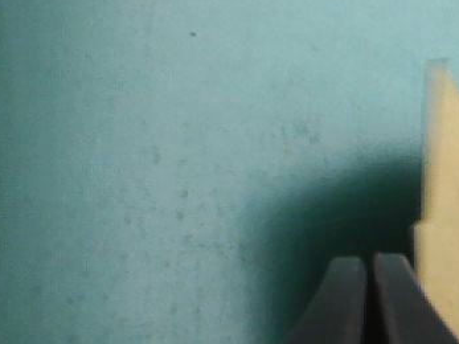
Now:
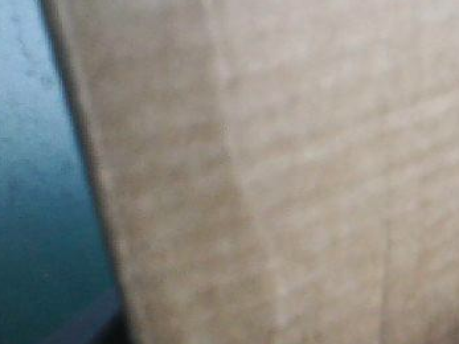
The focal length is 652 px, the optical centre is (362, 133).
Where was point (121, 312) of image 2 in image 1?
on the gripper
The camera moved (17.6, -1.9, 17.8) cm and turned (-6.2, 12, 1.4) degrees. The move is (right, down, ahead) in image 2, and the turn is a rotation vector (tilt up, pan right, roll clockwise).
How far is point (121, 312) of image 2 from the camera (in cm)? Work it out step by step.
In image 1: it moves with the camera, so can't triangulate
Depth by eye: about 9.7 cm
